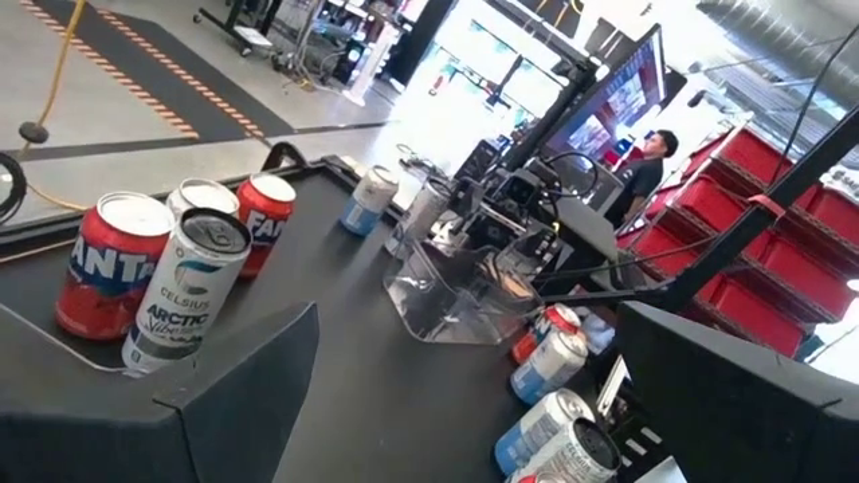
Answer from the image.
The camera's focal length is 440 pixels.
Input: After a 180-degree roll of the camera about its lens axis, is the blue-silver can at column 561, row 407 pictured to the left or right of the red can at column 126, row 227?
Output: left
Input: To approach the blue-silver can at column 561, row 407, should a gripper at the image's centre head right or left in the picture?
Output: right
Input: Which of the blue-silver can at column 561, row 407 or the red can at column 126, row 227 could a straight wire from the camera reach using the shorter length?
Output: the red can
